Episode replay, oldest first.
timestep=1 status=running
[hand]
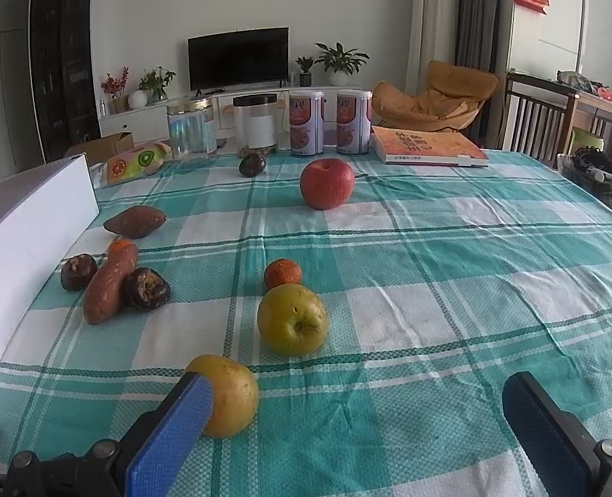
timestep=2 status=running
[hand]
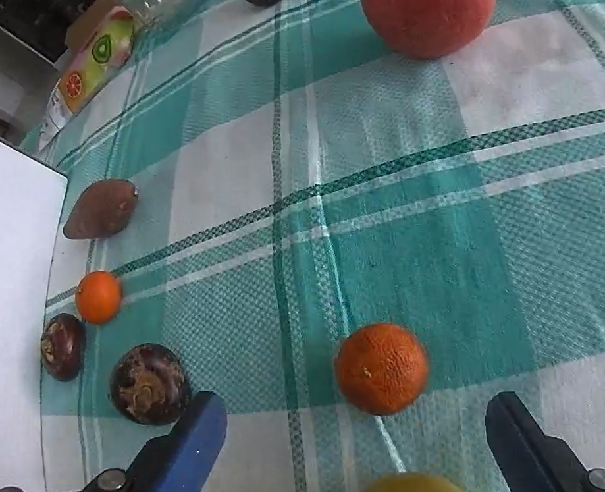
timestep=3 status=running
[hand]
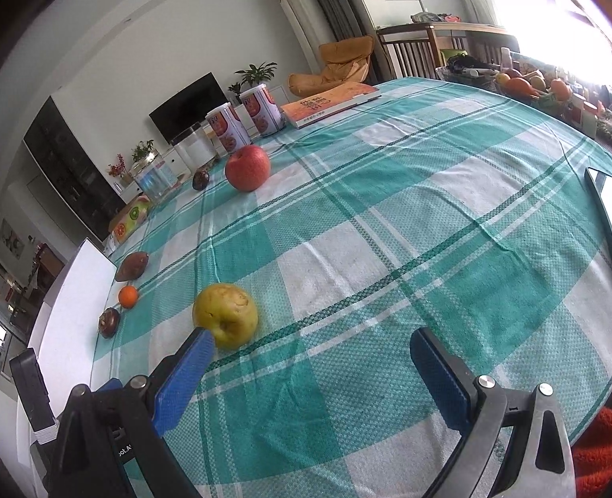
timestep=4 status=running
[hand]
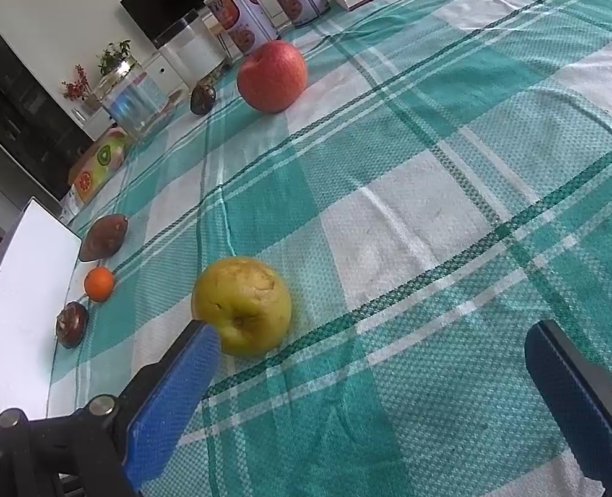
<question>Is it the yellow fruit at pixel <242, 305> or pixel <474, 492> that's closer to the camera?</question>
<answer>pixel <474, 492></answer>
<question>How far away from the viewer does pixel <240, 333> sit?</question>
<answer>170 mm</answer>
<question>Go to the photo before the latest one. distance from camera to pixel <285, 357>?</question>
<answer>157 mm</answer>
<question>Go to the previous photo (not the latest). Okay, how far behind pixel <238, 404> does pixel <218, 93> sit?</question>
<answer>2102 mm</answer>
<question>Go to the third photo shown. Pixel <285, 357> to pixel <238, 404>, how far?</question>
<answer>50 mm</answer>
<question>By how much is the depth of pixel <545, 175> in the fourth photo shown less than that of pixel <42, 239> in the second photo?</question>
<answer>172 mm</answer>
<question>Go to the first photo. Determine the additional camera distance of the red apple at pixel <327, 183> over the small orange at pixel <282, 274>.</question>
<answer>120 mm</answer>
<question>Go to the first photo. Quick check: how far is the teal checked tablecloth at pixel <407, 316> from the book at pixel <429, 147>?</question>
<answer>436 mm</answer>
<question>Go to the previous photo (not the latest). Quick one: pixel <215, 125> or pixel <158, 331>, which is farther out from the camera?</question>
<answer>pixel <215, 125></answer>
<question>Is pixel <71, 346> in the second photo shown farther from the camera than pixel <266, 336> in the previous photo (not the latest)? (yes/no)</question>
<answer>yes</answer>
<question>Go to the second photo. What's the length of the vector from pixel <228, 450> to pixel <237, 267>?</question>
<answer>89 mm</answer>
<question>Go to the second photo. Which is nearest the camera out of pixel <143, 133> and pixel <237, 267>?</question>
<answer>pixel <237, 267></answer>
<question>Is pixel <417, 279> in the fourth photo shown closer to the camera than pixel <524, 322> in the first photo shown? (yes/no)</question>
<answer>yes</answer>
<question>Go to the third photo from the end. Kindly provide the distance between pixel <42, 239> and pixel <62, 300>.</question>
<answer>74 mm</answer>
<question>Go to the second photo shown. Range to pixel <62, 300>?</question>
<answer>295 mm</answer>
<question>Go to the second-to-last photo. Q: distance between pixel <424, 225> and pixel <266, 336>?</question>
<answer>153 mm</answer>
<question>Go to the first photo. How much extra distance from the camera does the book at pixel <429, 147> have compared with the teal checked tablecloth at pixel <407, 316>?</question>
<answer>329 mm</answer>
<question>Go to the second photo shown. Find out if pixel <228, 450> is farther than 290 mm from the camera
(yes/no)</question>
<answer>no</answer>
